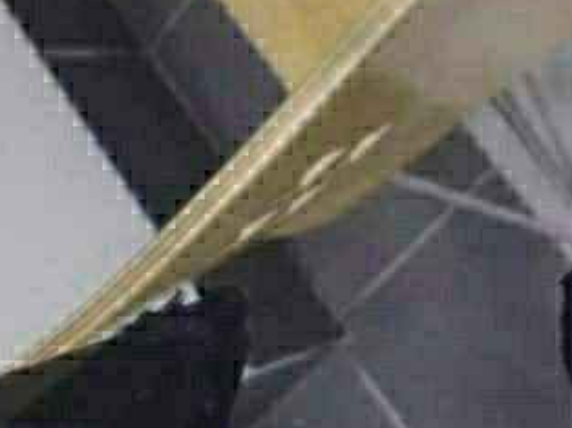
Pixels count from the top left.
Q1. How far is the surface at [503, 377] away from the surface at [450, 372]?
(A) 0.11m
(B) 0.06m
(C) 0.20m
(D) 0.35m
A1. B

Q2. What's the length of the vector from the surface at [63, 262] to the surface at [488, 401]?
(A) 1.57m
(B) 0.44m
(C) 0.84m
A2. B

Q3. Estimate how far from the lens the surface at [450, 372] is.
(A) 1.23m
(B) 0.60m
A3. A

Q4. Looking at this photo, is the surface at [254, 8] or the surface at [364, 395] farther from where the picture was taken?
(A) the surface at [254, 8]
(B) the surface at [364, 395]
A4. B

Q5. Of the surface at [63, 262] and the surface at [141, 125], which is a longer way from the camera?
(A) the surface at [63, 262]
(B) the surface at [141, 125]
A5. B

